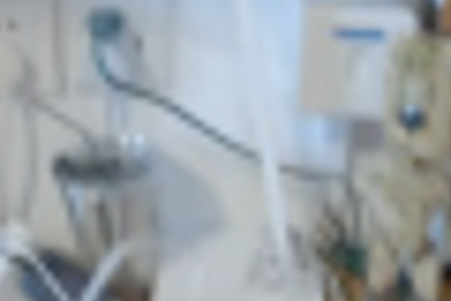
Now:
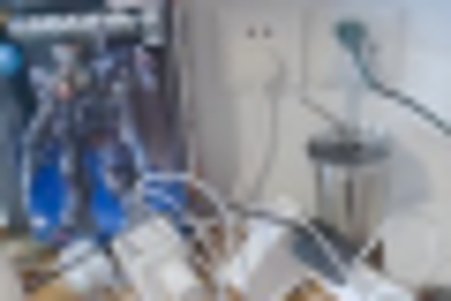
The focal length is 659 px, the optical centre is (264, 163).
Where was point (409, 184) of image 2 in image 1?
[192, 212]
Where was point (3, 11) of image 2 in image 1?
out of view
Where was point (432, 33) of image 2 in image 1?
[210, 24]
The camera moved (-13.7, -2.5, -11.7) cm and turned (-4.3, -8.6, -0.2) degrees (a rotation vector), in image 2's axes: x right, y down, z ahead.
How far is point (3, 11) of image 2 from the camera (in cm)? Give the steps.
Match in image 1: out of view, so can't triangulate
Depth ≈ 58.4 cm
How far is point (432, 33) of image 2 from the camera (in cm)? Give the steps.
Match in image 1: (210, 24)
Lens distortion: too large to triangulate
Depth ≈ 65.7 cm
